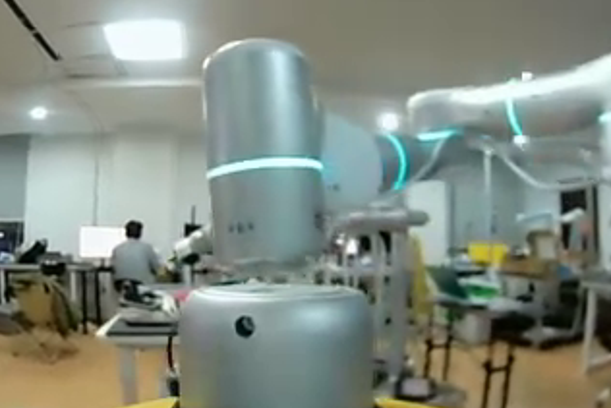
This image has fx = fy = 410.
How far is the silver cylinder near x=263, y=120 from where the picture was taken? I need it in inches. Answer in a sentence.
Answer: Measured from the camera, the silver cylinder near x=263, y=120 is 12.7 inches away.
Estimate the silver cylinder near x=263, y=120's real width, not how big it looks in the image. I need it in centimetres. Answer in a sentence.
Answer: The true width of the silver cylinder near x=263, y=120 is 9.4 centimetres.
